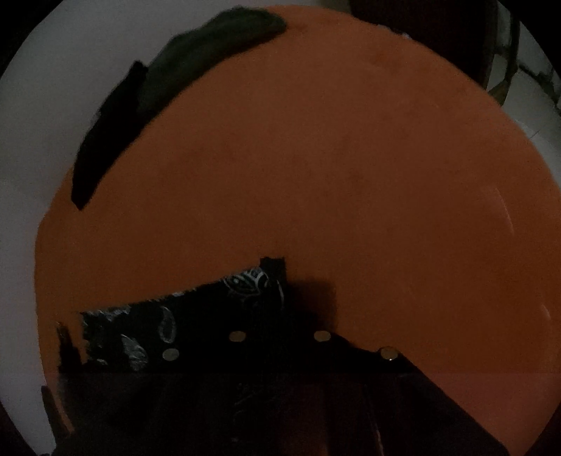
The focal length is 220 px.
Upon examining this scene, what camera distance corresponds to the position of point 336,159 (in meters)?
0.132

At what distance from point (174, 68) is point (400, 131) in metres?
0.283

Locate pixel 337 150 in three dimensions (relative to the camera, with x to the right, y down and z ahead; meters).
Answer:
(0.038, -0.057, 0.134)

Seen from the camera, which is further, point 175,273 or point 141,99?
point 141,99

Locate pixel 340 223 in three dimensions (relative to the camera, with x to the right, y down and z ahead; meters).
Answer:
(0.035, -0.007, 0.121)

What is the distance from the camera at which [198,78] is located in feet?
0.671

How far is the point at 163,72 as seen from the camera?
0.660 feet

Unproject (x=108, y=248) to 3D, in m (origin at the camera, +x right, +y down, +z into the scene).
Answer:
(-0.183, 0.014, 0.176)

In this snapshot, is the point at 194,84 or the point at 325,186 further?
the point at 194,84

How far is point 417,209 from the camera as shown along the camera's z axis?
0.112 meters

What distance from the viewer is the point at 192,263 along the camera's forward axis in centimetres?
13.4

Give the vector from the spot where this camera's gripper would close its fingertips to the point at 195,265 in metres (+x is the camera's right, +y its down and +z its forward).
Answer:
(-0.057, -0.017, 0.004)

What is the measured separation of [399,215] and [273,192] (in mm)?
80

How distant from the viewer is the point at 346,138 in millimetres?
135

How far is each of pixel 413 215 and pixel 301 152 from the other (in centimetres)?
8.4

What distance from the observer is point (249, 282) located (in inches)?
4.65

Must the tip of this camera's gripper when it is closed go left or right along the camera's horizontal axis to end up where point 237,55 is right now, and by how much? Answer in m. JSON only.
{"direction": "left", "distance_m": 0.055}

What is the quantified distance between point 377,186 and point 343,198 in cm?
2.4

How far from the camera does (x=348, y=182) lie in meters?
0.126

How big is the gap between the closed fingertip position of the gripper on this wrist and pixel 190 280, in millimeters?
60

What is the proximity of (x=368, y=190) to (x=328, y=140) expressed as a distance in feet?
0.151

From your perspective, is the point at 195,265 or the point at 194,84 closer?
the point at 195,265

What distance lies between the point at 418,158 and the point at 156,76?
33.3 centimetres

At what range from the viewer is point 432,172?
4.52 inches
